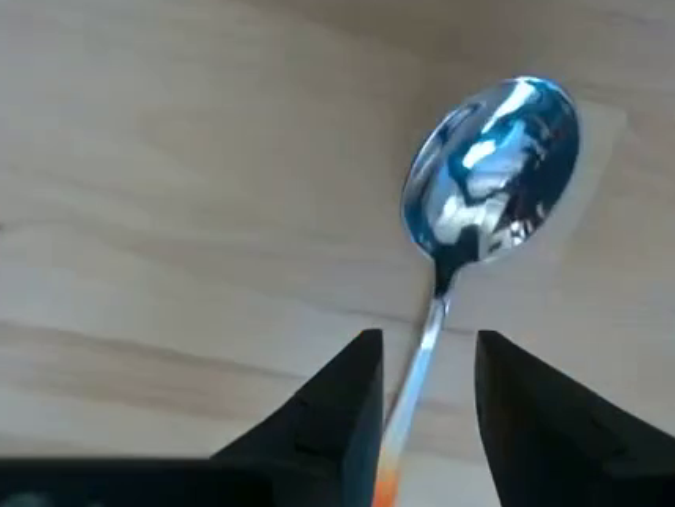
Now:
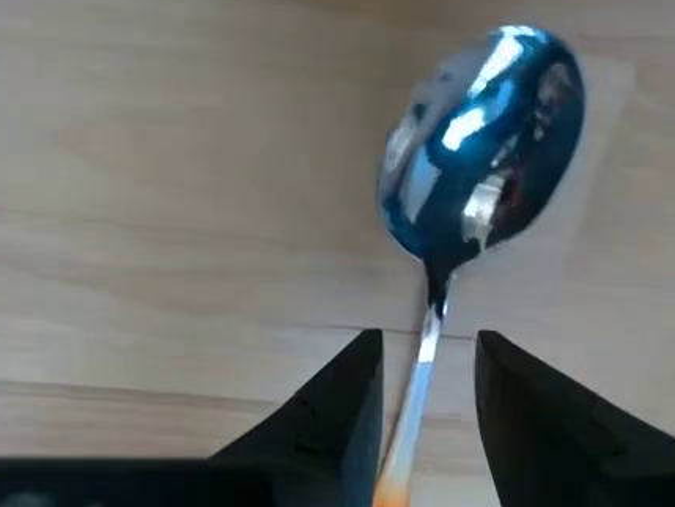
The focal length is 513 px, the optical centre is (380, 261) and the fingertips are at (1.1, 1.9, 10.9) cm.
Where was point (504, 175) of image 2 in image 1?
[510, 193]
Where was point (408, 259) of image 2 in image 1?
[420, 257]
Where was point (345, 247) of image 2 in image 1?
[365, 242]
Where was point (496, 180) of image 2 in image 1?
[503, 196]
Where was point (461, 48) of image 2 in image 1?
[483, 88]
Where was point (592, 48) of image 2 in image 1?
[591, 95]
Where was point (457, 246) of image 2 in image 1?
[463, 249]
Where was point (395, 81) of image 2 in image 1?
[426, 103]
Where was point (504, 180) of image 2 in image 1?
[509, 197]
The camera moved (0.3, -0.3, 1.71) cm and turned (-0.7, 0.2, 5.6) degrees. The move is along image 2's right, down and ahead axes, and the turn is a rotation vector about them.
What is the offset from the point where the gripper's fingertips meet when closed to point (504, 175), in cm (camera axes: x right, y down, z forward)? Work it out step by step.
Same point in image 1: (510, 193)
Lens distortion: small
Corrected for the turn = (510, 193) rotated by (0.7, -0.2, -5.6) degrees = (501, 174)
Shift in x = 501 - 504 = -3 px, too small to triangulate
Depth by eye ~ 9.3 cm
Right of the camera = (x - centre x) * depth / focal length = (504 - 380) * 9.3 / 513 = 2.2 cm
Down from the camera = (y - centre y) * depth / focal length = (175 - 261) * 9.3 / 513 = -1.6 cm
From the fingertips = (right, down, depth) - fingertips = (2.2, -1.6, 9.3) - (1.1, 1.9, 10.9) = (1.1, -3.5, -1.6) cm
Would closing now pinch that exact spot? no
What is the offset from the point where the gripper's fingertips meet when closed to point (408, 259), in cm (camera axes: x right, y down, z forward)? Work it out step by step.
Same point in image 1: (420, 257)
Lens distortion: small, but the shift is too small to rely on once the turn is undone
Depth by eye ~ 11.0 cm
Right of the camera = (x - centre x) * depth / focal length = (408 - 380) * 11.0 / 513 = 0.6 cm
Down from the camera = (y - centre y) * depth / focal length = (259 - 261) * 11.0 / 513 = 0.0 cm
From the fingertips = (right, down, depth) - fingertips = (0.6, 0.0, 11.0) - (1.1, 1.9, 10.9) = (-0.5, -1.9, 0.1) cm
Would closing now pinch that exact spot? maybe
